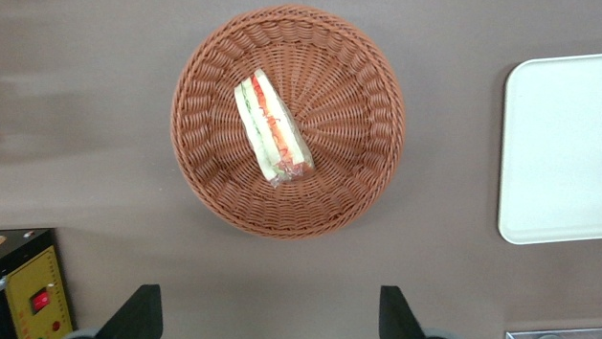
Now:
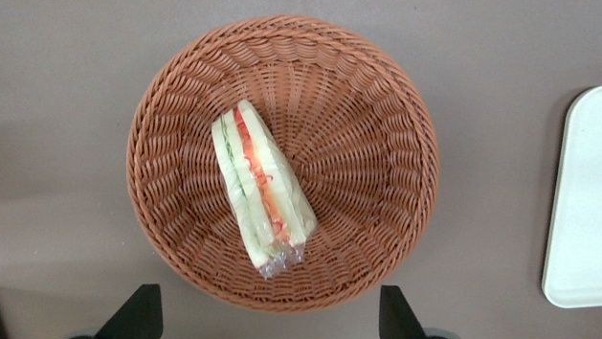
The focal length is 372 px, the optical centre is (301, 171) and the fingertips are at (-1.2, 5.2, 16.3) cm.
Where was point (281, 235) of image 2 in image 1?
[286, 157]
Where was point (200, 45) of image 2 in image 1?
[228, 27]
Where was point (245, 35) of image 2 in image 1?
[260, 19]
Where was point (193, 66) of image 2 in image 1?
[223, 42]
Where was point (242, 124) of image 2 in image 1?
[257, 86]
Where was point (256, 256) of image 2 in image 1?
[268, 172]
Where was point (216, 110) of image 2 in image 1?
[237, 79]
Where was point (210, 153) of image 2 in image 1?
[232, 113]
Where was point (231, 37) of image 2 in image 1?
[250, 21]
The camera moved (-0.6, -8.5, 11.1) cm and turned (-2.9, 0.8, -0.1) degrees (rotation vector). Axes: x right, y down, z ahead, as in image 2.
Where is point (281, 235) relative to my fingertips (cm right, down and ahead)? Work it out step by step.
In image 1: (286, 157)
Lens distortion: small
Without the rotation = (286, 157) rotated by (2.9, -0.8, 0.1) degrees = (281, 138)
Shift in y = 138 − 235 = -97 px
Pixels from centre = 138 − 171 = -33 px
Depth = (focal length × move down − pixels from centre × move ahead) ÷ shift = (372 × (-8.5) − (-33) × 11.1) ÷ (-97) = (-3162 − (-366.3)) ÷ (-97) = -2795.7 ÷ (-97) = 28.8 cm
Right of the camera = (x − centre x) × depth ÷ focal length = (281 − 301) × 28.8 ÷ 372 = -1.5 cm
Down from the camera = (y − centre y) × depth ÷ focal length = (235 − 171) × 28.8 ÷ 372 = 5.0 cm
From the fingertips = (right, down, depth) − fingertips = (-1.5, 5.0, 28.8) − (-1.2, 5.2, 16.3) = (-0.3, -0.2, 12.5) cm
Between the fingers? no
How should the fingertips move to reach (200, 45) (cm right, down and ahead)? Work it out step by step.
In image 1: (228, 27)
Lens distortion: small
Without the rotation = (228, 27) rotated by (2.9, -0.8, 0.1) degrees = (221, 4)
Shift in y = 4 − 45 = -41 px
Pixels from centre = 4 − 171 = -167 px
Depth = (focal length × move down − pixels from centre × move ahead) ÷ shift = (372 × (-8.5) − (-167) × 11.1) ÷ (-41) = (-3162 − (-1853.7)) ÷ (-41) = -1308.3 ÷ (-41) = 31.9 cm
Right of the camera = (x − centre x) × depth ÷ focal length = (200 − 301) × 31.9 ÷ 372 = -8.7 cm
Down from the camera = (y − centre y) × depth ÷ focal length = (45 − 171) × 31.9 ÷ 372 = -10.8 cm
From the fingertips = (right, down, depth) − fingertips = (-8.7, -10.8, 31.9) − (-1.2, 5.2, 16.3) = (-7.5, -16.0, 15.6) cm
Between the fingers? no
